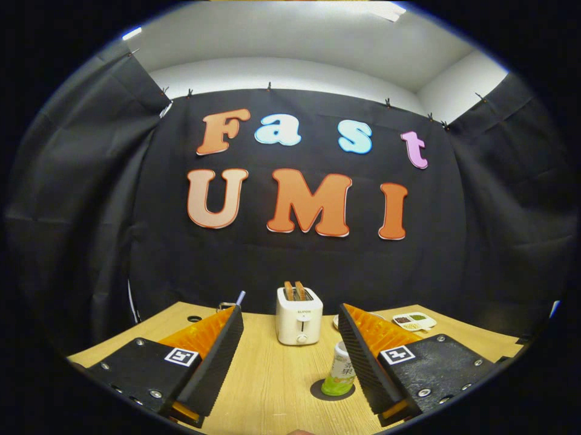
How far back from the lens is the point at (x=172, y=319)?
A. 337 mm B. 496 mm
B. 496 mm
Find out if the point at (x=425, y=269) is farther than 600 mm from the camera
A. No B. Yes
B. Yes
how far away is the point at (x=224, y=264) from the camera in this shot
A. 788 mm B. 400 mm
A. 788 mm
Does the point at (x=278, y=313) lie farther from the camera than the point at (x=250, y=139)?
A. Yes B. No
B. No
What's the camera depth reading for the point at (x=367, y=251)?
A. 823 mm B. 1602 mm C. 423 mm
A. 823 mm
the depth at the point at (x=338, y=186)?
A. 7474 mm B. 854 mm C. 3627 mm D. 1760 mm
B. 854 mm
